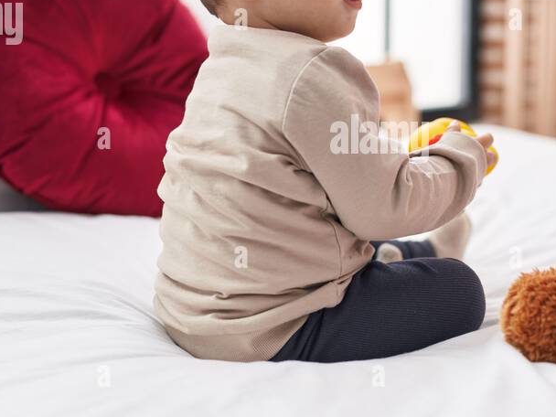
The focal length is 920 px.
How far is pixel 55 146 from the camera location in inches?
55.9

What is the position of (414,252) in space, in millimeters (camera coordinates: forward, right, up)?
(1206, 181, -59)

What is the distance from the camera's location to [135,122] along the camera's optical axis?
1527 millimetres

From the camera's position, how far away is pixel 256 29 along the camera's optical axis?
98 centimetres

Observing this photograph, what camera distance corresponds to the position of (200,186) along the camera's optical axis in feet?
3.15

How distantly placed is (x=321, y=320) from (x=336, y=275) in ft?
0.16

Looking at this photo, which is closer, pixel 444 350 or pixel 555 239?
pixel 444 350

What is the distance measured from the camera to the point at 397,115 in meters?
2.40

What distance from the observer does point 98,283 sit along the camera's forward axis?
1.13 metres

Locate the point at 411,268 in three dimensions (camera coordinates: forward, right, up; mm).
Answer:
(992, 146, -65)

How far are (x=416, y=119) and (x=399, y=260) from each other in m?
1.46

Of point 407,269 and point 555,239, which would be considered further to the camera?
point 555,239

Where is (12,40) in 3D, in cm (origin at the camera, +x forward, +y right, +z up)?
(143, -40, 25)

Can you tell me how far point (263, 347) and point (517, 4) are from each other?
7.21ft

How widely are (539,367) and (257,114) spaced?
37 centimetres

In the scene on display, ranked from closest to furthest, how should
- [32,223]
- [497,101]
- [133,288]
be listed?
[133,288] → [32,223] → [497,101]

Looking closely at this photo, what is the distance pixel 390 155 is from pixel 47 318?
41 cm

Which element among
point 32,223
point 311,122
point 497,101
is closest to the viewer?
point 311,122

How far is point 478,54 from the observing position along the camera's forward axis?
9.86 ft

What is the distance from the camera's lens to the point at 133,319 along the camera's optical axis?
104 cm

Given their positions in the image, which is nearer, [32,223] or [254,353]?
[254,353]

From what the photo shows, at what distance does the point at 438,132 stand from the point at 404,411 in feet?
1.55

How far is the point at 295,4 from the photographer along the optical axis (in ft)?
3.23
